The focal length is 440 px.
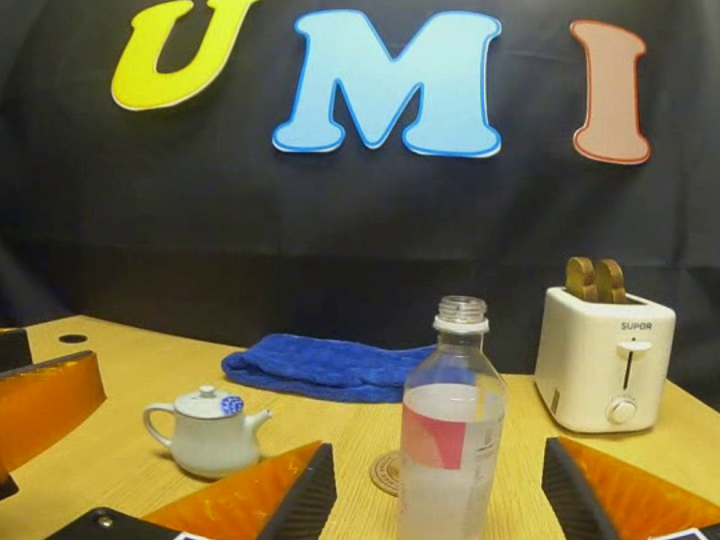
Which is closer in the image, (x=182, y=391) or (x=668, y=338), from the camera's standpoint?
(x=668, y=338)

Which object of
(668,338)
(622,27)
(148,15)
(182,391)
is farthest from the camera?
(148,15)

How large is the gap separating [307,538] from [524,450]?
32.6cm

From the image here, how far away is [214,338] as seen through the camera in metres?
0.681

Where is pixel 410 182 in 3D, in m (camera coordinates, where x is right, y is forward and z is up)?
(0.070, 0.603, 0.145)

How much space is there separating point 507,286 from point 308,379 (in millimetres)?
324

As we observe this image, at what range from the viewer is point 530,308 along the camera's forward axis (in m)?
0.597

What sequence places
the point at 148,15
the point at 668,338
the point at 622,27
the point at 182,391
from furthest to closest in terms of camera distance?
the point at 148,15 > the point at 622,27 > the point at 182,391 > the point at 668,338

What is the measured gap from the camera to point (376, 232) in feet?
2.015

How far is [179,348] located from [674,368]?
2.703 feet

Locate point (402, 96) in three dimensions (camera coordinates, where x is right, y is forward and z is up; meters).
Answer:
(0.055, 0.599, 0.301)

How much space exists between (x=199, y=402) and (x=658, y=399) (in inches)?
17.49

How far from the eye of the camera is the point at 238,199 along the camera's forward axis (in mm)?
641

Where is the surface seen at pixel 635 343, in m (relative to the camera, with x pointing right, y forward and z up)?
(0.266, 0.345, -0.084)

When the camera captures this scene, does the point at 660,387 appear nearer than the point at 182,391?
Yes

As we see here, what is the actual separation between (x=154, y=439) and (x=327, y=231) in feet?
1.323

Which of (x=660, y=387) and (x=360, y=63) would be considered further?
(x=360, y=63)

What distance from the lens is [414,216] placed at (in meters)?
0.606

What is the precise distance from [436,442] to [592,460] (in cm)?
9.5

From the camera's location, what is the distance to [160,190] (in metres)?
0.667

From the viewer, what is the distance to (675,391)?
0.463m

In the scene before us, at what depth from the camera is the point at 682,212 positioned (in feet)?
1.773

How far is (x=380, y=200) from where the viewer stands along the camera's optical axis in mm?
609
